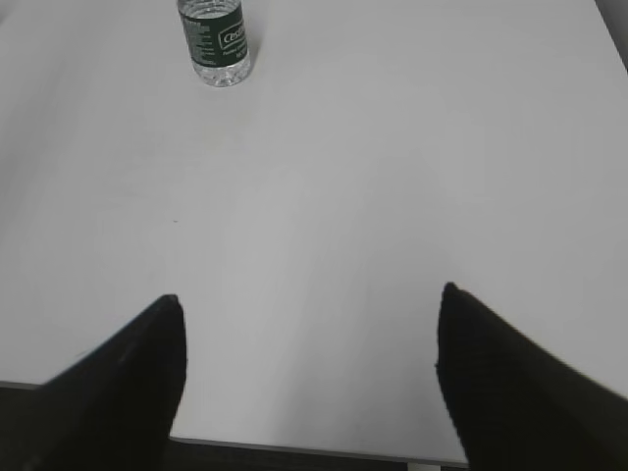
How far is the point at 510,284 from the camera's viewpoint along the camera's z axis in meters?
0.37

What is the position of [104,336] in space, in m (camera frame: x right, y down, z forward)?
(-0.154, 0.086, 0.353)

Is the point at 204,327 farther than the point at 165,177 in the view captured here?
No

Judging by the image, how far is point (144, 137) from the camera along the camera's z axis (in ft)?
1.54

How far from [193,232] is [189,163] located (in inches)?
3.07

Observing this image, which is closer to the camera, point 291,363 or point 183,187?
point 291,363

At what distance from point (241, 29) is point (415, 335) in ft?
1.10

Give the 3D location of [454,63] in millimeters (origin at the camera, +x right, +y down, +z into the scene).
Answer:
(152, -170, 531)

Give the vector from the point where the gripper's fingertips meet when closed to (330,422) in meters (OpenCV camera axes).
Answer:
(0.010, 0.109, 0.196)

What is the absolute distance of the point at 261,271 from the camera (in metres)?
0.38

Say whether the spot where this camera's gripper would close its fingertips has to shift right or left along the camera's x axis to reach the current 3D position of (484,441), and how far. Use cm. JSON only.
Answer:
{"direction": "right", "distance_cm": 3.4}

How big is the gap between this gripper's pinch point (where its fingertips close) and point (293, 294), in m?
0.25

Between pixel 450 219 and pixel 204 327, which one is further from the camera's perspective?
pixel 450 219

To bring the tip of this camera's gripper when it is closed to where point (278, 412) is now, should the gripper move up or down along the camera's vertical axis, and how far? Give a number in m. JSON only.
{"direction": "down", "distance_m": 0.104}

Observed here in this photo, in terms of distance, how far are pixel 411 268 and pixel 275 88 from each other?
0.813ft

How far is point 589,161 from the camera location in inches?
17.57

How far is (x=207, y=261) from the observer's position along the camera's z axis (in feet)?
1.27

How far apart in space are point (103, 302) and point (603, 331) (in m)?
0.37

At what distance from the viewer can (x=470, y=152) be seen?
1.490ft

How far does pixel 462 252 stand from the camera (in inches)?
15.39

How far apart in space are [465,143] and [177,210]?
0.899ft

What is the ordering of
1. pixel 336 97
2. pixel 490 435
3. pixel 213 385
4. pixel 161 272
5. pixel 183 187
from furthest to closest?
pixel 336 97 > pixel 183 187 > pixel 161 272 > pixel 213 385 > pixel 490 435

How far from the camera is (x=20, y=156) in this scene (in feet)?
1.49

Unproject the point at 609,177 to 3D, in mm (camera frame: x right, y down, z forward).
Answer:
(263, -37, 435)

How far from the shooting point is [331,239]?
15.71 inches

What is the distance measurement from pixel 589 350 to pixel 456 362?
0.961 ft

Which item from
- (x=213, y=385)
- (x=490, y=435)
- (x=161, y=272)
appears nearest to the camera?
(x=490, y=435)
